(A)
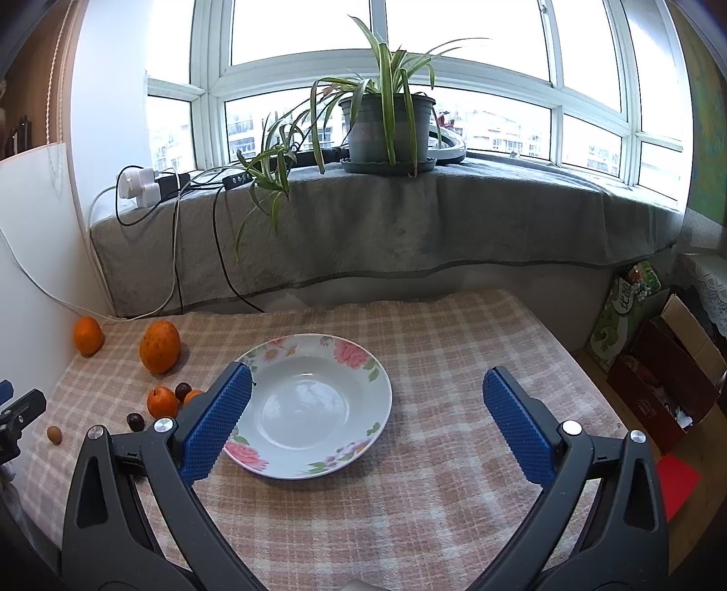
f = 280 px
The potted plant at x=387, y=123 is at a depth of 302 millimetres.
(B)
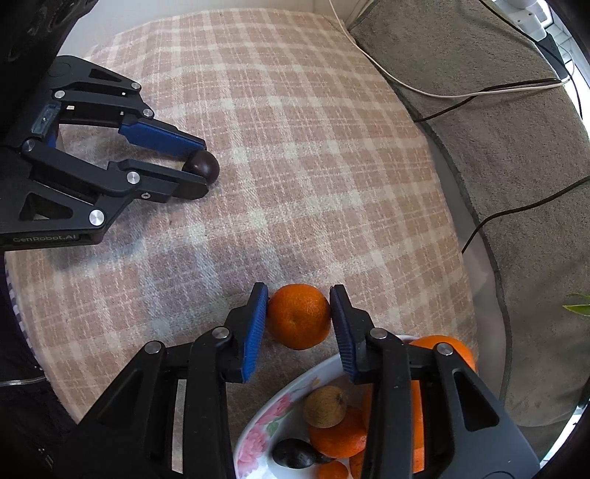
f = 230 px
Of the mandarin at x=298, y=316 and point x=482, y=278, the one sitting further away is point x=482, y=278.
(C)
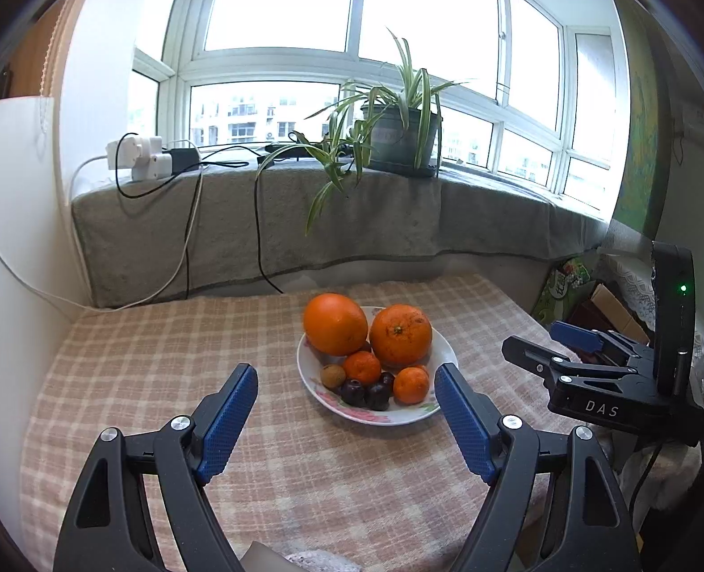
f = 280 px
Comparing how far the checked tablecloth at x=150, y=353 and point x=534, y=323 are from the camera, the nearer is the checked tablecloth at x=150, y=353.
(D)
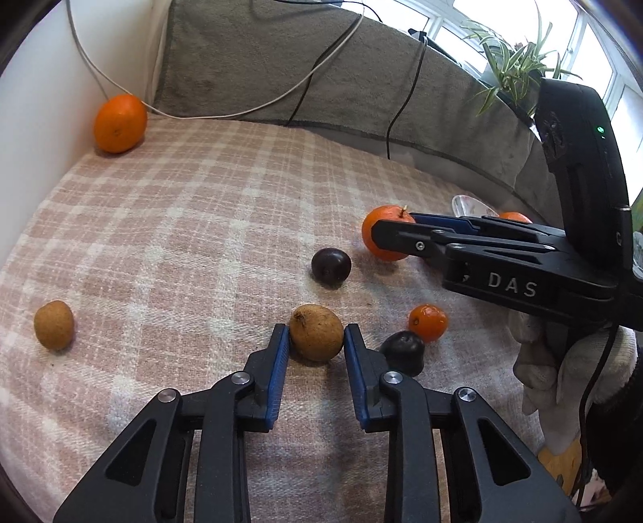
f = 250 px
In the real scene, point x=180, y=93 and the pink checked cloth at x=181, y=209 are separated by 239 millimetres, point to point.
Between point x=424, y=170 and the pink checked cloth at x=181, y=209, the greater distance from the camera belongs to point x=424, y=170.
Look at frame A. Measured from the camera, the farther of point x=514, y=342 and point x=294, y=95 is point x=294, y=95.
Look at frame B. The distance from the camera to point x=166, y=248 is 120 millimetres.
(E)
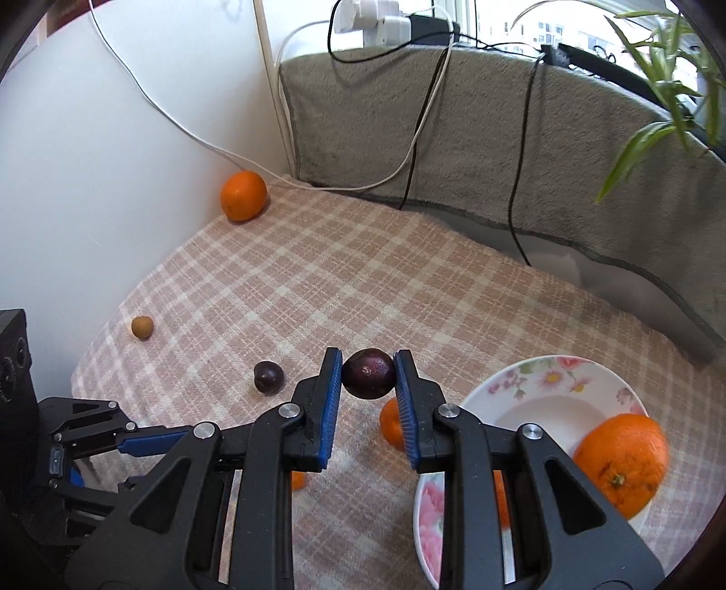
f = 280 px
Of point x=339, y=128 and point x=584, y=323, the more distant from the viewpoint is point x=339, y=128.
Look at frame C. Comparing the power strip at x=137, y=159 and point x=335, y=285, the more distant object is point x=335, y=285.
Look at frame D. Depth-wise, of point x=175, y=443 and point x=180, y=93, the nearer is point x=175, y=443.
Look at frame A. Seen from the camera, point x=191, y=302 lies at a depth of 431 millimetres.
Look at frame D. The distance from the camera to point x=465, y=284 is 83 millimetres.
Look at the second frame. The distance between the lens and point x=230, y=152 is 147 millimetres.
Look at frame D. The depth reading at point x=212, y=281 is 130 millimetres.
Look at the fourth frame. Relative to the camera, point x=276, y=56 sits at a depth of 227 millimetres.
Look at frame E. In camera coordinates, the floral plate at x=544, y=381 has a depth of 149 millimetres.
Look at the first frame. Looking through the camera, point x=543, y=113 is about 974 millimetres away.
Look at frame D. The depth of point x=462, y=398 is 62 millimetres.
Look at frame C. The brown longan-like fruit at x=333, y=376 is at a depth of 254 millimetres.
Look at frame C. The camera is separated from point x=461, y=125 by 1190 millimetres.
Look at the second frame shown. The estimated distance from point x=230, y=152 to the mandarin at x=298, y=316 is 115 millimetres.
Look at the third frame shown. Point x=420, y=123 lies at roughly 355 millimetres from the camera.
